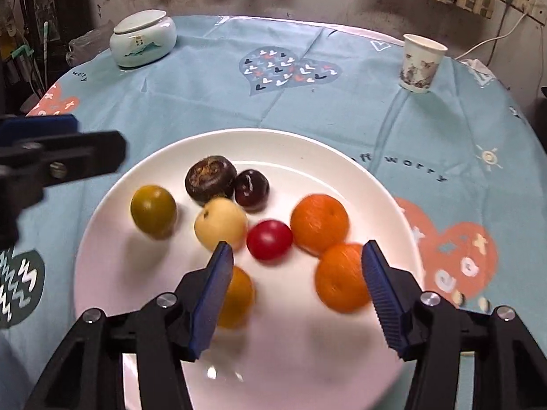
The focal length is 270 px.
**Taking x to grow rightward, would the offset dx = x_object - x_centre for the paper cup be negative or positive?
A: negative
B: positive**
B: positive

**If the image were rotated a full 360 degrees, which side would the paper cup be on, right or left?
A: left
B: right**
B: right

**To crop this photo so the lidded ceramic jar is cut out but the red fruit at (269, 239) stays in, which side should be trimmed: right or left?
A: right
B: left**
B: left

**Sliding the camera sideways to get the lidded ceramic jar out of the shot quickest, which way should it move, left or right?
A: left
B: right**
B: right

**Would it be a mistake to say the red fruit at (269, 239) is bigger than the lidded ceramic jar?
A: yes
B: no**
A: yes

**Would a camera move just long enough to touch the paper cup be too short to touch the red fruit at (269, 239)?
A: yes
B: no**
B: no

